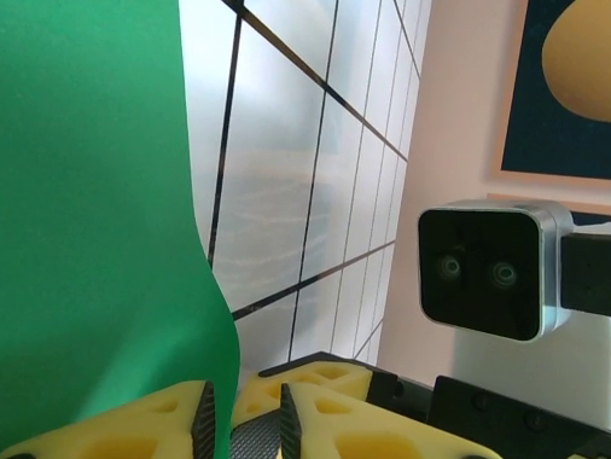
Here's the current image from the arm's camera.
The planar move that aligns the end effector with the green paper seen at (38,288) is 38 mm left and 25 mm up.
